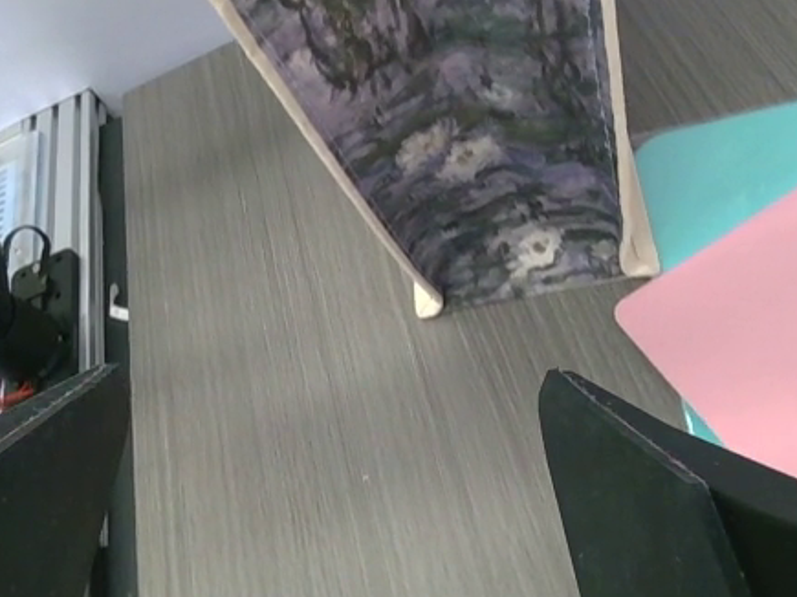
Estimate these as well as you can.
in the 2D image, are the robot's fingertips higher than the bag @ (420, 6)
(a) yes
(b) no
b
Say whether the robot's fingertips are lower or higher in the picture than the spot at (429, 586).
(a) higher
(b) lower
a
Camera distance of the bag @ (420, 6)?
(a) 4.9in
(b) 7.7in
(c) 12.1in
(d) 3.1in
c
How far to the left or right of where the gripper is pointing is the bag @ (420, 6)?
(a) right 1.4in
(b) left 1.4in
a
